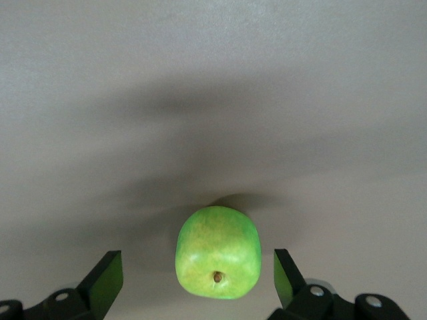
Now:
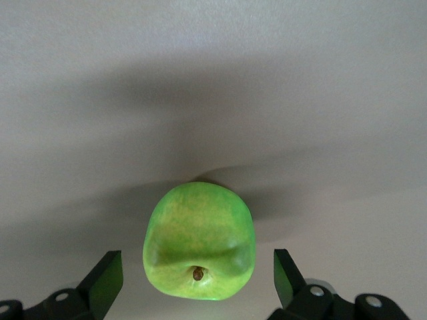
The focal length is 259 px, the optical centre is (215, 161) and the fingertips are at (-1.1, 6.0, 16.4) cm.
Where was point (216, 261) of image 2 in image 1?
[231, 267]
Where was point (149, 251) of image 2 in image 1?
[181, 259]
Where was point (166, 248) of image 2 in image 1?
[194, 257]
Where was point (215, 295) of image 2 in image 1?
[231, 294]
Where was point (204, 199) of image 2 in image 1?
[221, 220]
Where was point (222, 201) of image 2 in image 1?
[235, 222]
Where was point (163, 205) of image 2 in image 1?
[190, 225]
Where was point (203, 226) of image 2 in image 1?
[221, 241]
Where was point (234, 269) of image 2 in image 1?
[245, 273]
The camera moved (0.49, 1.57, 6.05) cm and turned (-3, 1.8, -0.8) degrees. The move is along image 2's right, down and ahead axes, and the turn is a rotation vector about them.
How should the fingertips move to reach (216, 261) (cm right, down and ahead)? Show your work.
Match in image 1: (231, 267)
Lens distortion: small
With the camera's turn undone = (231, 267) rotated by (3, -1.8, 0.8) degrees = (221, 252)
Shift in y = 252 - 261 = -9 px, too small to triangulate
Depth by eye ~ 16.2 cm
Right of the camera = (x - centre x) * depth / focal length = (216 - 215) * 16.2 / 259 = 0.1 cm
Down from the camera = (y - centre y) * depth / focal length = (261 - 161) * 16.2 / 259 = 6.3 cm
From the fingertips = (right, down, depth) - fingertips = (0.1, 6.3, 16.2) - (-1.1, 6.0, 16.4) = (1.2, 0.3, -0.2) cm
Would the fingertips close on that exact spot? yes
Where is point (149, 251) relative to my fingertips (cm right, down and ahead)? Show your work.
Match in image 1: (181, 259)
Lens distortion: small
With the camera's turn undone = (181, 259) rotated by (3, -1.8, 0.8) degrees = (172, 244)
Shift in x = 172 - 149 = 23 px
Pixels from centre = 172 - 215 = -43 px
Depth = (focal length * move right - pixels from centre * move ahead) / shift = (259 * 0.49 - (-43) * 6.05) / 23 = (126.91 - (-260.15)) / 23 = 387.06 / 23 = 16.8 cm
Right of the camera = (x - centre x) * depth / focal length = (149 - 215) * 16.8 / 259 = -4.3 cm
Down from the camera = (y - centre y) * depth / focal length = (251 - 161) * 16.8 / 259 = 5.8 cm
From the fingertips = (right, down, depth) - fingertips = (-4.3, 5.8, 16.8) - (-1.1, 6.0, 16.4) = (-3.2, -0.2, 0.4) cm
Would the fingertips close on that exact spot? maybe
